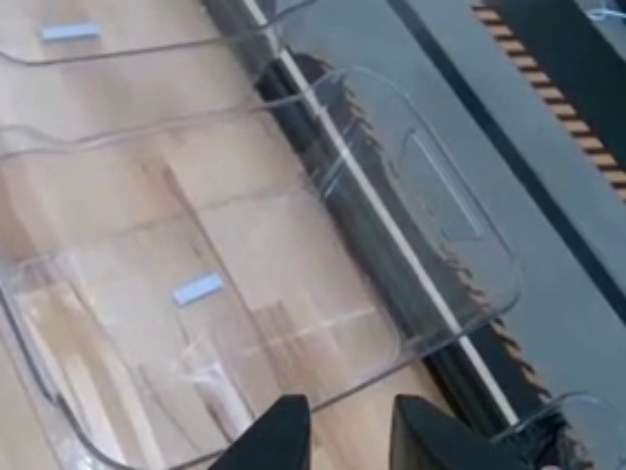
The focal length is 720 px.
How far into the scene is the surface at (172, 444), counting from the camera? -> about 0.381 metres
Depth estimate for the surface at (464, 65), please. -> about 2.097 metres
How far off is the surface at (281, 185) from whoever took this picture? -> about 0.514 metres
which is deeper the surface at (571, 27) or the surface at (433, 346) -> the surface at (571, 27)
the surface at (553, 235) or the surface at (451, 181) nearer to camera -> the surface at (451, 181)
